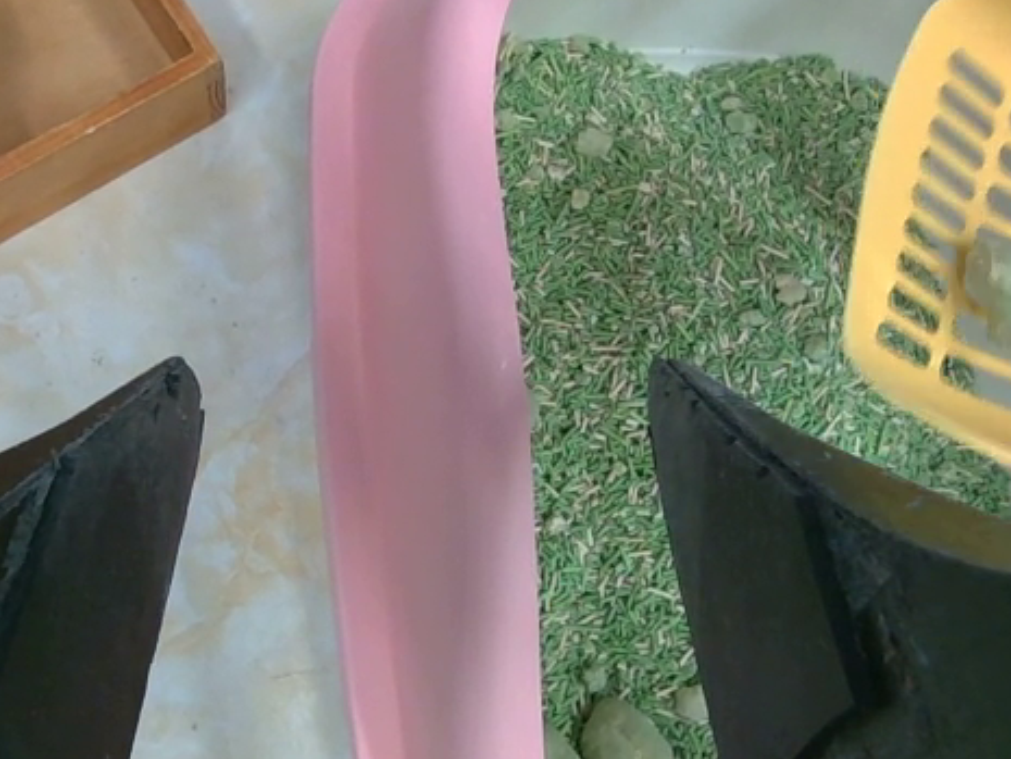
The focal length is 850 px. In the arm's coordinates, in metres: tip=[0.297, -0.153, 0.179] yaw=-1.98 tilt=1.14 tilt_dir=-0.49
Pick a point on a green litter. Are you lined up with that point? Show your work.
Green litter: pixel (681, 207)
Where the gripper would land if it went straight down: (385, 414)
Offset right in the picture ≈ 0.117 m
Offset up in the picture ≈ 0.085 m
Picture right, in the arm's axes = (cos(yaw), sin(yaw)) = (cos(-1.98), sin(-1.98)) = (-0.398, -0.917)
Picture up, in the arm's axes = (-sin(yaw), cos(yaw)) = (0.917, -0.398)
Move = offset right * picture right + offset up * picture up = 0.117 * (-0.398, -0.917) + 0.085 * (0.917, -0.398) = (0.031, -0.141) m
Target = tip + move = (0.297, -0.153) + (0.031, -0.141) = (0.328, -0.294) m
Length of the move = sqrt(0.031^2 + (-0.141)^2) = 0.144 m
Lined up (within 0.02 m)? 0.144 >= 0.02, so no
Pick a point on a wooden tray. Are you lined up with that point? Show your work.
Wooden tray: pixel (53, 59)
Where the gripper would land if it went straight down: (385, 414)
Offset right in the picture ≈ -0.114 m
Offset up in the picture ≈ 0.134 m
Picture right, in the arm's axes = (cos(yaw), sin(yaw)) = (cos(-1.98), sin(-1.98)) = (-0.398, -0.917)
Picture up, in the arm's axes = (-sin(yaw), cos(yaw)) = (0.917, -0.398)
Move = offset right * picture right + offset up * picture up = -0.114 * (-0.398, -0.917) + 0.134 * (0.917, -0.398) = (0.168, 0.051) m
Target = tip + move = (0.297, -0.153) + (0.168, 0.051) = (0.465, -0.102) m
Length of the move = sqrt(0.168^2 + 0.051^2) = 0.176 m
Lined up (within 0.02 m)? 0.176 >= 0.02, so no
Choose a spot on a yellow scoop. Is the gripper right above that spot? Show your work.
Yellow scoop: pixel (990, 131)
Where the gripper would land if it went straight down: (385, 414)
Offset right in the picture ≈ 0.140 m
Offset up in the picture ≈ 0.065 m
Picture right, in the arm's axes = (cos(yaw), sin(yaw)) = (cos(-1.98), sin(-1.98)) = (-0.398, -0.917)
Picture up, in the arm's axes = (-sin(yaw), cos(yaw)) = (0.917, -0.398)
Move = offset right * picture right + offset up * picture up = 0.140 * (-0.398, -0.917) + 0.065 * (0.917, -0.398) = (0.004, -0.154) m
Target = tip + move = (0.297, -0.153) + (0.004, -0.154) = (0.301, -0.307) m
Length of the move = sqrt(0.004^2 + (-0.154)^2) = 0.154 m
Lined up (within 0.02 m)? 0.154 >= 0.02, so no
